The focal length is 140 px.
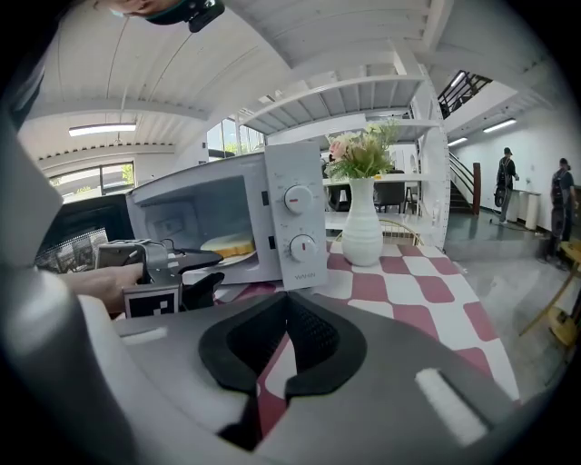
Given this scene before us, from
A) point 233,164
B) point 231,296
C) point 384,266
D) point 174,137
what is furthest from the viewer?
point 174,137

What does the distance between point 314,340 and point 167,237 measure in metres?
0.463

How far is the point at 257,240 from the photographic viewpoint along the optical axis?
243mm

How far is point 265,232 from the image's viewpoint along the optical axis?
23.8cm

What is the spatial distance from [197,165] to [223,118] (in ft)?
9.844

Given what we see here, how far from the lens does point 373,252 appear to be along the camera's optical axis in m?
0.281

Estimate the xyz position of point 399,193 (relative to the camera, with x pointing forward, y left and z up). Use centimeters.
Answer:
(141.6, -137.3, 41.8)

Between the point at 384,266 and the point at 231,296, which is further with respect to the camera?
the point at 384,266

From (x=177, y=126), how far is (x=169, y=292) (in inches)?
155.28

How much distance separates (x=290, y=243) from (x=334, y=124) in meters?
1.842

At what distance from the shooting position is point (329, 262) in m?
0.335

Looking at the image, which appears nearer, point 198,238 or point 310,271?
point 310,271

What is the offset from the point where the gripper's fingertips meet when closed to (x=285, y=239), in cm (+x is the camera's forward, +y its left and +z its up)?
(10.7, -0.1, 3.5)

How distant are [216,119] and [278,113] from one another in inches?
73.27

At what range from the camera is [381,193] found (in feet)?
4.825

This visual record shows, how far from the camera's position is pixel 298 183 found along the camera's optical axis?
18.9 cm

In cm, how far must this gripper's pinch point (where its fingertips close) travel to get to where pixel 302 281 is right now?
13.4

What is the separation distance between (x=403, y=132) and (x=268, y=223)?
57.14 inches

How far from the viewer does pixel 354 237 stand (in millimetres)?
291

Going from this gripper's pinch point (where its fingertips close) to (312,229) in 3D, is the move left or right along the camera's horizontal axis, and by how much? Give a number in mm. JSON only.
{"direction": "right", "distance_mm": 42}

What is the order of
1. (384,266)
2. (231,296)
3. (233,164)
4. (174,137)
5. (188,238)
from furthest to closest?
(174,137) > (188,238) > (384,266) > (231,296) > (233,164)

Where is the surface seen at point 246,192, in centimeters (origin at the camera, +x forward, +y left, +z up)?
(22.0, 7.2, 5.9)

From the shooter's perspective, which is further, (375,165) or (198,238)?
(198,238)

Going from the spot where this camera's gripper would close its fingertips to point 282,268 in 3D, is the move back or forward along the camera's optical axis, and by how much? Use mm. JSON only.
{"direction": "forward", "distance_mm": 119}

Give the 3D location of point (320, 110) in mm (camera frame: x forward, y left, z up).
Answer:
(1241, -340, 1307)

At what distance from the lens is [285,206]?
0.647ft

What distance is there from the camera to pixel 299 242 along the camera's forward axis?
0.660ft
